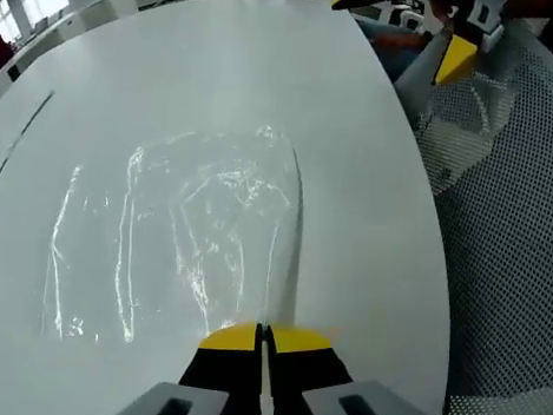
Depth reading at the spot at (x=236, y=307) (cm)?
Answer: About 14.1cm
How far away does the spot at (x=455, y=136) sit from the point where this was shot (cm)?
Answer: About 19.2cm
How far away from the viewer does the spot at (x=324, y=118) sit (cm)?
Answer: About 21.7cm
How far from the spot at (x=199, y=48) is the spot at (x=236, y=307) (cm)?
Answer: About 34.8cm
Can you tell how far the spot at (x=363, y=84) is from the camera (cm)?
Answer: About 24.7cm
